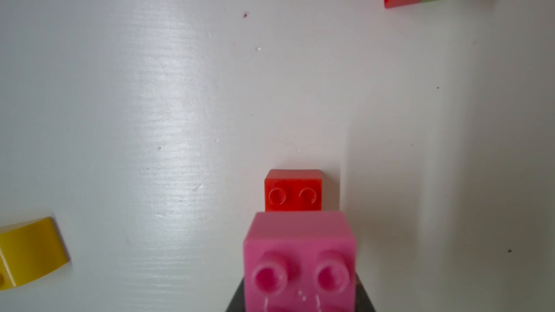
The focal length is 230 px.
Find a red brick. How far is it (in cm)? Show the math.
Pixel: (293, 190)
Edge pixels: (264, 190), (322, 190)
Size in the image = 322 - 264 = 58 px
True size ≈ 3.0 cm
Distance = focal length × true size / size in the image = 230 × 3.0 / 58 = 11.9 cm
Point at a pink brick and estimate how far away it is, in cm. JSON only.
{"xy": [300, 253], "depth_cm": 6.5}
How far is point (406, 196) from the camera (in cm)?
14.2
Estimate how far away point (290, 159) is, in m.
0.137
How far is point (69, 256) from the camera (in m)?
0.149
